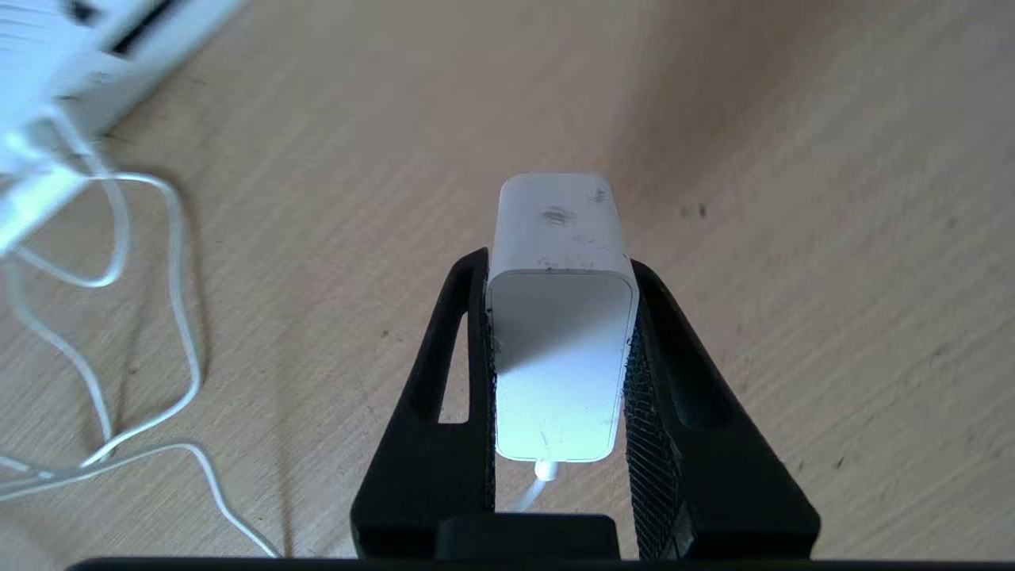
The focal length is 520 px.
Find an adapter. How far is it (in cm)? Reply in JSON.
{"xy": [560, 317], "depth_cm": 10.2}
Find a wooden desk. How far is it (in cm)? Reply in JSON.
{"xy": [792, 237], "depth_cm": 18.6}
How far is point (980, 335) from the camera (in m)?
0.180
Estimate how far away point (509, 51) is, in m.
0.188
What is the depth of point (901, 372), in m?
0.185
